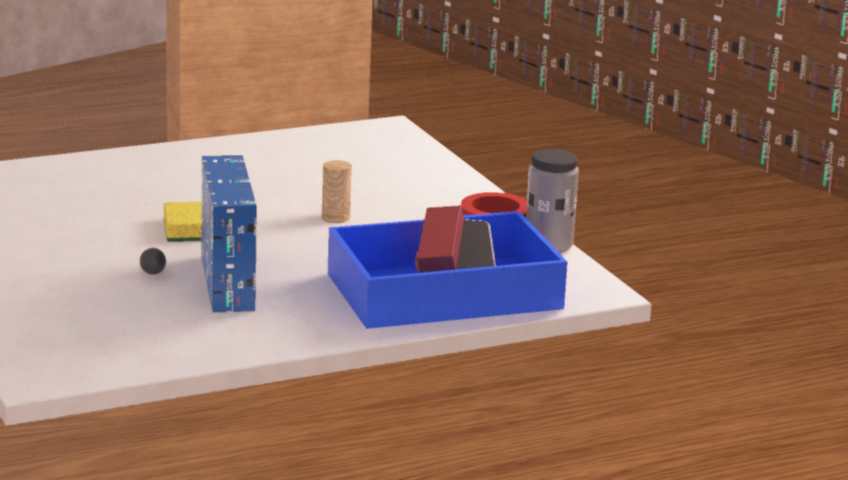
Distance of the cylinder at (336, 191) from the lens in m? Roughly is fine.
3.4 meters
Compare the ball at (152, 261) with the surface at (485, 382): which one is closer to the camera?
the ball at (152, 261)
Range to the surface at (781, 126) in m? Roughly is fine.
6.4 meters
which one is more distant the surface at (269, 195) or the surface at (787, 216)
the surface at (787, 216)
How far are the box at (228, 233) and the sponge at (182, 221) from each other in m? Roughly is fine.
0.3 meters
Is it the case that the sponge at (182, 221) lies farther from the camera than the surface at (814, 459)? Reply YES or NO.
NO
